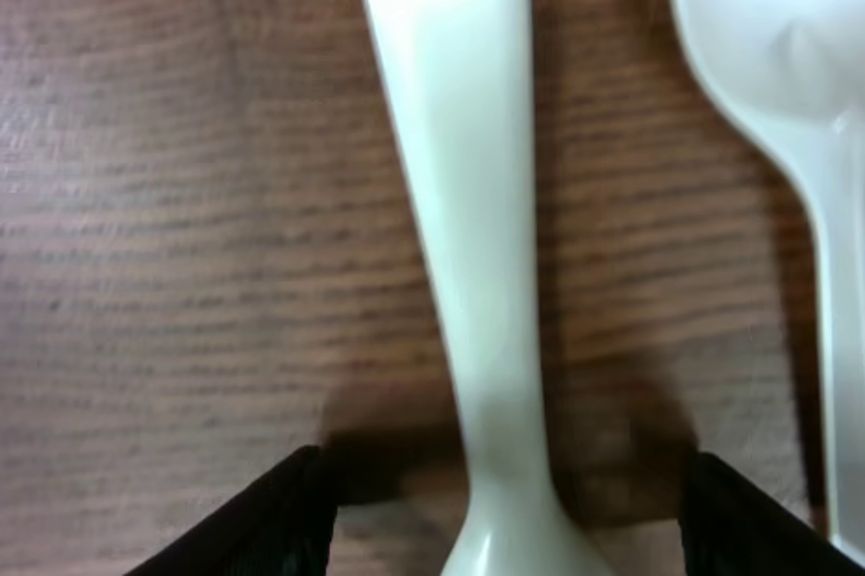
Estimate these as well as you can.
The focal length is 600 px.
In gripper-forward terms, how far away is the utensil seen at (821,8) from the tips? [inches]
~0.4 inches.
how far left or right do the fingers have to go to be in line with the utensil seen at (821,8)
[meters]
Right 0.040 meters.
